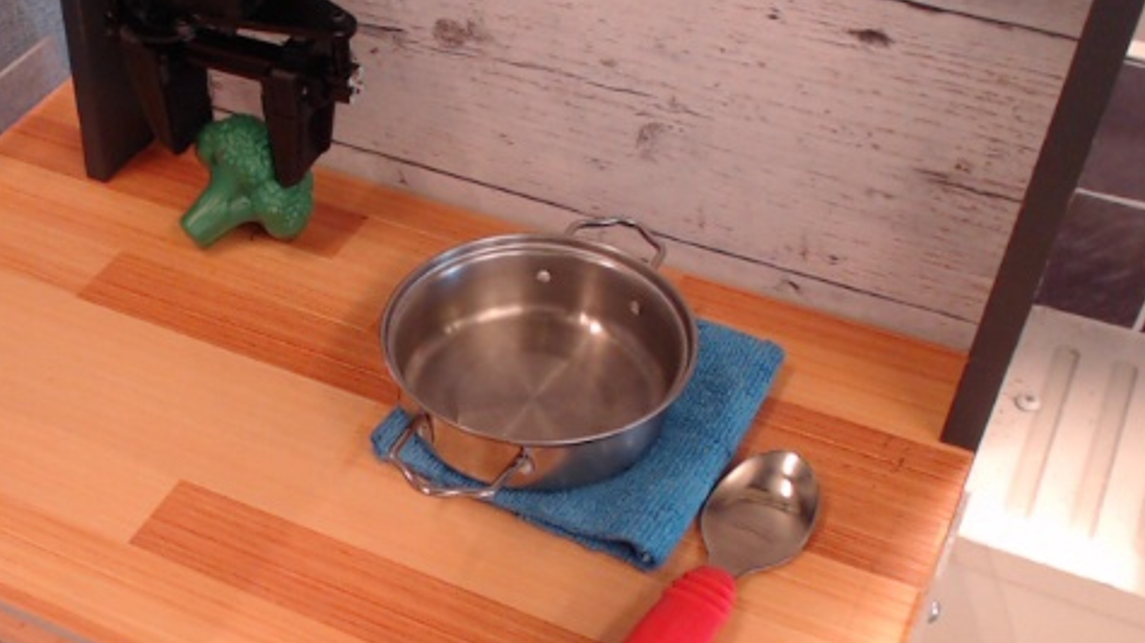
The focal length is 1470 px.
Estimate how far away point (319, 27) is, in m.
0.478
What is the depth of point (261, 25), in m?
0.482
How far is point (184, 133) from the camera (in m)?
0.546
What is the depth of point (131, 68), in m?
0.520
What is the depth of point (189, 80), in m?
0.537
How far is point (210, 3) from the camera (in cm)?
48.4
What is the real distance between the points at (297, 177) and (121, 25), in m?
0.081
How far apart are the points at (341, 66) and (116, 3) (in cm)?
9.1
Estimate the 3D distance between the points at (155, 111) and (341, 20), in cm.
8.7
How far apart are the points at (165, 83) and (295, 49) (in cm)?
5.9
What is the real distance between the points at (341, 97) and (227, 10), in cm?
4.6
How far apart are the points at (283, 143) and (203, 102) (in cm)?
5.8
